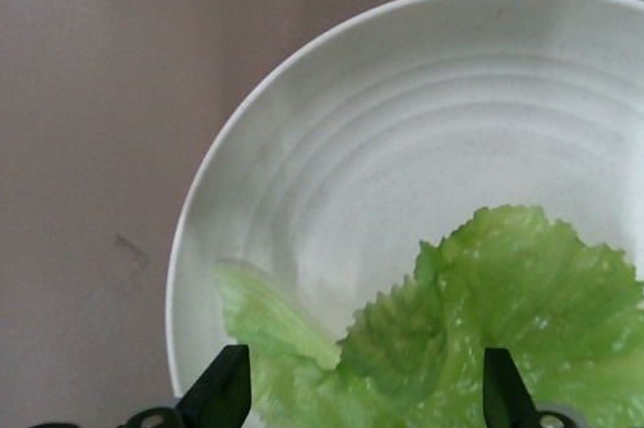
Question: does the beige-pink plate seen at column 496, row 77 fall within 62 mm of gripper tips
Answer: no

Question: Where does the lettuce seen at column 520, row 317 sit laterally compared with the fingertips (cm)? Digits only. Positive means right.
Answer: 4.9

